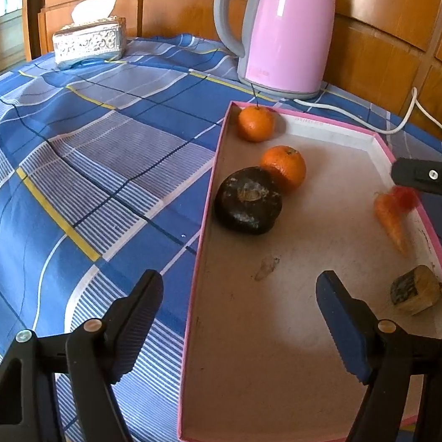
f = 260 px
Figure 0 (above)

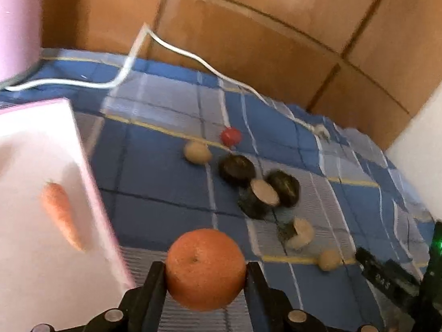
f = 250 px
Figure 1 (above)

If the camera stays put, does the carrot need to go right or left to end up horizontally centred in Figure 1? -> right
